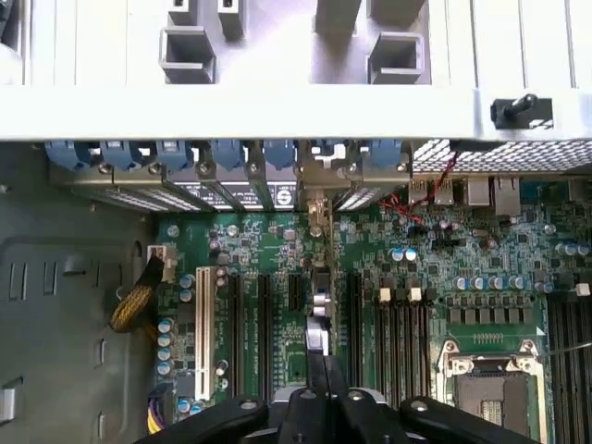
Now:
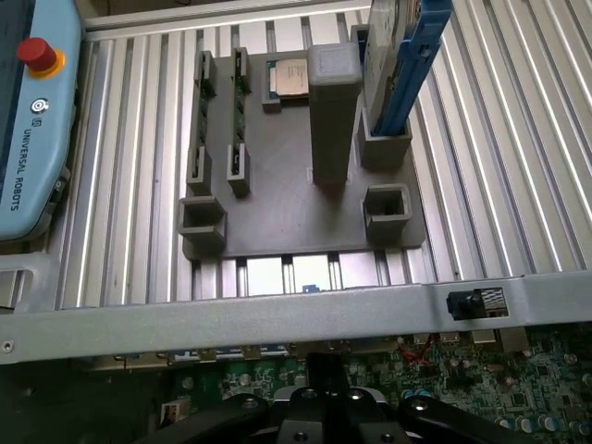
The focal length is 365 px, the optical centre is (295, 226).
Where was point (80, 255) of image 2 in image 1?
hidden
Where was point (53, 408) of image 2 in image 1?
[34, 217]
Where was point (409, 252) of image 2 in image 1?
hidden
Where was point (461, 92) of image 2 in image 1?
out of view
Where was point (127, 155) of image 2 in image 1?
out of view
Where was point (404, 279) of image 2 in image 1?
hidden
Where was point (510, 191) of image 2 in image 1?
[525, 63]
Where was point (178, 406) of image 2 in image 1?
[164, 249]
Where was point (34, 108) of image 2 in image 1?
out of view
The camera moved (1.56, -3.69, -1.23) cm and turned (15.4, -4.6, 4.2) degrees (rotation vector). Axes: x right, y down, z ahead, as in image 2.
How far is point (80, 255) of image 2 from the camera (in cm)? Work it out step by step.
In image 1: hidden, so can't triangulate
Depth by eye ≈ 32.0 cm
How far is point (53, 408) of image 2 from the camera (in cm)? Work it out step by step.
In image 1: (34, 217)
Lens distortion: small
With the camera's turn undone = (34, 217) rotated by (-15.4, 4.6, -4.2) degrees = (71, 333)
Shift in y = 333 - 408 = -75 px
Pixels from centre = 333 - 226 = 107 px
Depth = (focal length · move down - pixels from centre · move ahead) / shift = (365 · (-3.69) - 107 · (-1.23)) / (-75) = (-1346.85 - (-131.61)) / (-75) = -1215.24 / (-75) = 16.2 cm
